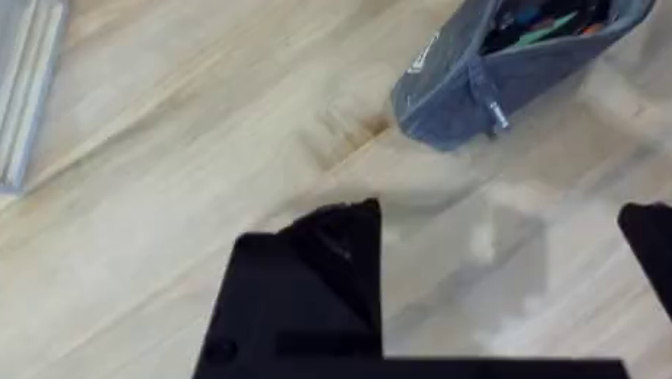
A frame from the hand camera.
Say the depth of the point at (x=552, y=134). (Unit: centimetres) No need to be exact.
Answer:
I'd say 46 centimeters.
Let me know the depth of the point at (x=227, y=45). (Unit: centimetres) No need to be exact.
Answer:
I'd say 49 centimeters.
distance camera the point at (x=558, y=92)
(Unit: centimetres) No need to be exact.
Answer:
47 centimeters from the camera.
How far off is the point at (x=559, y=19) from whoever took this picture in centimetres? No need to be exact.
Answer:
Maybe 45 centimeters.
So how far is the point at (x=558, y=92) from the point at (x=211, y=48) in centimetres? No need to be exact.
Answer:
It's about 32 centimeters.
